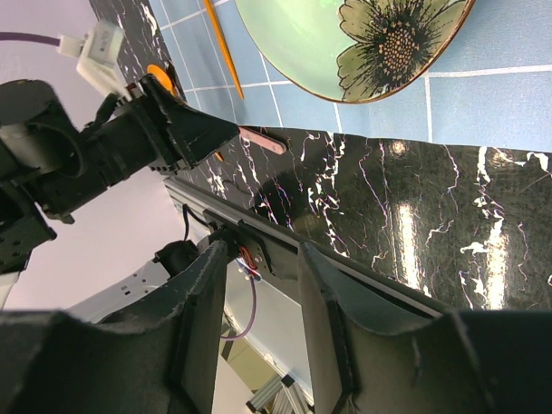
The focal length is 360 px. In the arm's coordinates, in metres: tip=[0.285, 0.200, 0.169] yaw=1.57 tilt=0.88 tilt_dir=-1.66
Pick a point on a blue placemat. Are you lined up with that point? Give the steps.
Blue placemat: at (484, 95)
Where the gripper would land if lowered vertically: (457, 113)
Gap right in the image ≈ 0.010 m
Gap up in the image ≈ 0.017 m
Image right, in the arm's axes = (cos(yaw), sin(yaw)) = (cos(1.57), sin(1.57)) = (0.001, 1.000)
Image up, in the arm's axes = (-sin(yaw), cos(yaw)) = (-1.000, 0.001)
Move = gap right × image right + gap up × image up = 0.010 × (0.001, 1.000) + 0.017 × (-1.000, 0.001) = (-0.017, 0.010) m
Target = tip + move = (0.285, 0.200) + (-0.017, 0.010) = (0.268, 0.210) m
Distance to move = √((-0.017)² + 0.010²) = 0.01972 m
Lined up (within 0.02 m)? 0.01972 < 0.02, so yes
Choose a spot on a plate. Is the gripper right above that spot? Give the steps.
Plate: at (349, 39)
Where the gripper would land if lowered vertically: (457, 113)
Gap right in the image ≈ -0.083 m
Gap up in the image ≈ 0.023 m
Image right, in the arm's axes = (cos(yaw), sin(yaw)) = (cos(1.57), sin(1.57)) = (0.001, 1.000)
Image up, in the arm's axes = (-sin(yaw), cos(yaw)) = (-1.000, 0.001)
Move = gap right × image right + gap up × image up = -0.083 × (0.001, 1.000) + 0.023 × (-1.000, 0.001) = (-0.023, -0.083) m
Target = tip + move = (0.285, 0.200) + (-0.023, -0.083) = (0.262, 0.117) m
Distance to move = √((-0.023)² + (-0.083)²) = 0.086 m
Lined up (within 0.02 m)? 0.086 ≥ 0.02, so no
